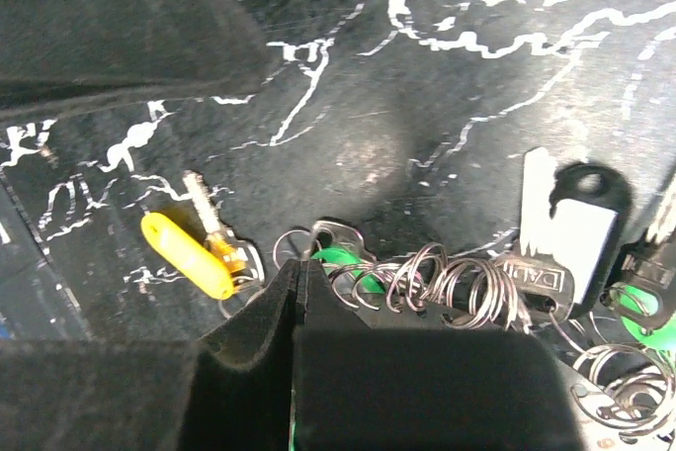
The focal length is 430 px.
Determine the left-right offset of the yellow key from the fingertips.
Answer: left: 5.3 cm
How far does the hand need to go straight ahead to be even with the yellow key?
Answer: 2.3 cm
